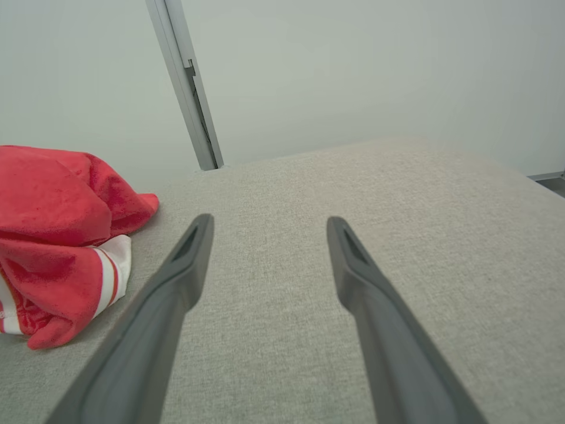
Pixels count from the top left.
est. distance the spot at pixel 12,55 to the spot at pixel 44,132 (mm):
172
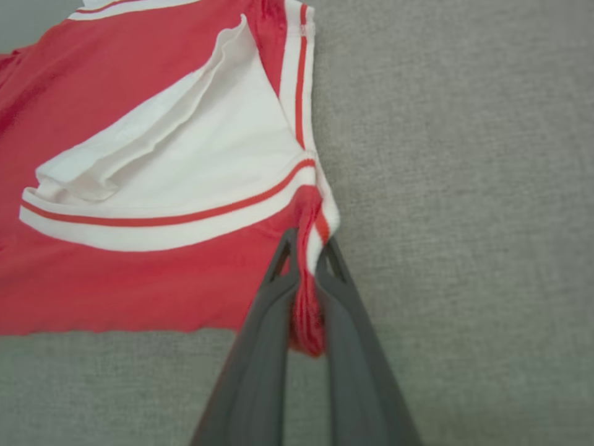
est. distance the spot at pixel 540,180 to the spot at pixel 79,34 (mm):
292
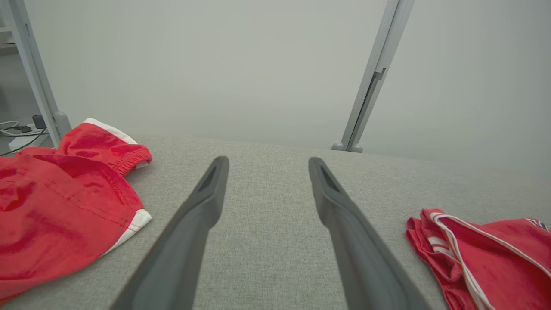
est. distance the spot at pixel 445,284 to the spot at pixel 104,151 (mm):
442
